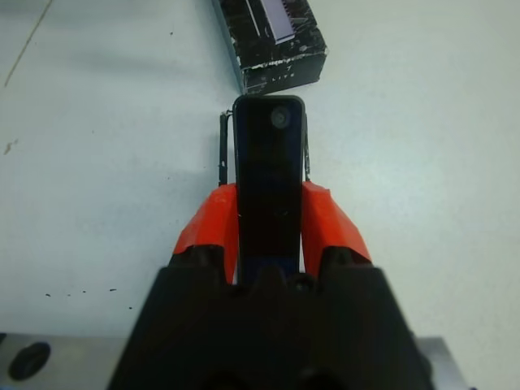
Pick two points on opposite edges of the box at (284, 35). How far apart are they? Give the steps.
Physical size ≈ 5.5 cm
Opposite edges: (229, 49), (317, 28)
Size in pixels = √((317 − 229)² + (49 − 28)²) = 90 px
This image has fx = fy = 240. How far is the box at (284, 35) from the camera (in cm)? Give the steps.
Depth = focal length × physical size ÷ size in pixels = 240 × 5.5 ÷ 90 = 14.7 cm
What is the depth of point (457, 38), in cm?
18.1
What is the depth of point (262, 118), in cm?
10.1
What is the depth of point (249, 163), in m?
0.107
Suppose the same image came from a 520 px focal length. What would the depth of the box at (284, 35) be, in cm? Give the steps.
Depth = focal length × physical size ÷ size in pixels = 520 × 5.5 ÷ 90 = 31.8 cm
